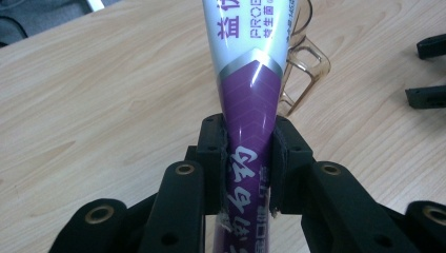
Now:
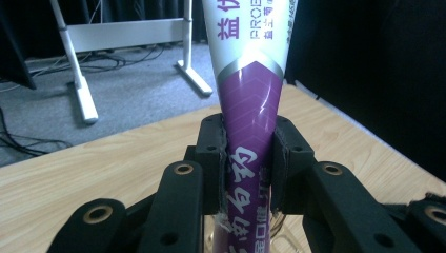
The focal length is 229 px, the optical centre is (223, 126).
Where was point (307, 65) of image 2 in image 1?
out of view
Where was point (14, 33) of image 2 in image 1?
out of view
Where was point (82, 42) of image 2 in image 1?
out of view
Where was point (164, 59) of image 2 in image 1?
out of view
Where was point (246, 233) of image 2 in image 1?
moved
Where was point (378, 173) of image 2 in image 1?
[433, 11]
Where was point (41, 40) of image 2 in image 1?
out of view
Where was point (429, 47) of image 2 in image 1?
out of view
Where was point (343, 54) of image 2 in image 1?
out of view
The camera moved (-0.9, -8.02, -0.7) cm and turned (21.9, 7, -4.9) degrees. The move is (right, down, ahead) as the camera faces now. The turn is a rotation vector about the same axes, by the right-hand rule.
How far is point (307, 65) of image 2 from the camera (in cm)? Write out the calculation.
Match in image 1: out of view, so can't triangulate
Depth ≈ 140.5 cm
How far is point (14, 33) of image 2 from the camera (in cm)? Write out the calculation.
Match in image 1: out of view, so can't triangulate
Depth ≈ 151.2 cm
